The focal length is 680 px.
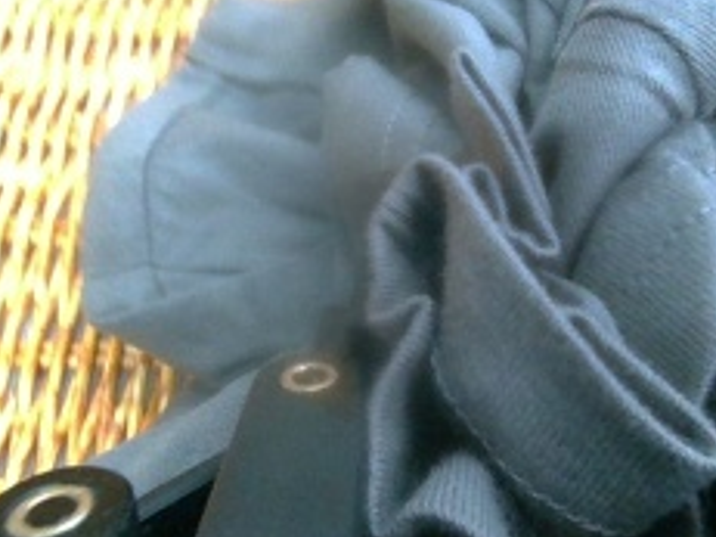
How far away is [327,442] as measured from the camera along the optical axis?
6.7 centimetres

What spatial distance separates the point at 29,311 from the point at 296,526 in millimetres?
117

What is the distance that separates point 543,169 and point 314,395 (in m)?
0.042

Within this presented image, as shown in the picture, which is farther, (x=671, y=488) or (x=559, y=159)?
(x=559, y=159)

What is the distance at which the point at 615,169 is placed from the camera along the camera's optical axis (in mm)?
82

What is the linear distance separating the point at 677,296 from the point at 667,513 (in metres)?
0.024

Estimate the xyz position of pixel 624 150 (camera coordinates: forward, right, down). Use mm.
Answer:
(82, 34, -15)

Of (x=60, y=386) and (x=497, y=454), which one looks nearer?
(x=497, y=454)

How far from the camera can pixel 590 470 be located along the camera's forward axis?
0.067m

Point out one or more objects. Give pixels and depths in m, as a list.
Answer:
- grey cloth [640, 187]: 0.080 m

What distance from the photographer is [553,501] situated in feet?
0.226

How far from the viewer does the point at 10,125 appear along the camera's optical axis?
0.176 m

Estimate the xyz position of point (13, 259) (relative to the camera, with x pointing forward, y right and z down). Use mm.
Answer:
(161, -77, -2)

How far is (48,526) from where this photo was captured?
6.2 centimetres

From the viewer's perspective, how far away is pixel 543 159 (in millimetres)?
87

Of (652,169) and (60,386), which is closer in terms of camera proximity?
(652,169)

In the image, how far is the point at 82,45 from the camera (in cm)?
18.5

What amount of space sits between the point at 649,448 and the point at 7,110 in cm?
17.3
